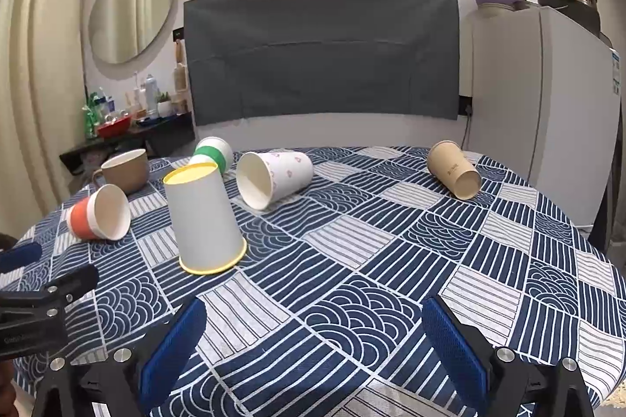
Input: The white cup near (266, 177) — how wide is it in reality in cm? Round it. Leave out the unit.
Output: 6
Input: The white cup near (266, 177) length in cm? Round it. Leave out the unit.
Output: 10
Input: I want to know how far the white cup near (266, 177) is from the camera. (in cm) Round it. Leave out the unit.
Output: 33
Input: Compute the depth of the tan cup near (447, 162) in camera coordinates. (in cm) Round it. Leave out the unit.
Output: 36
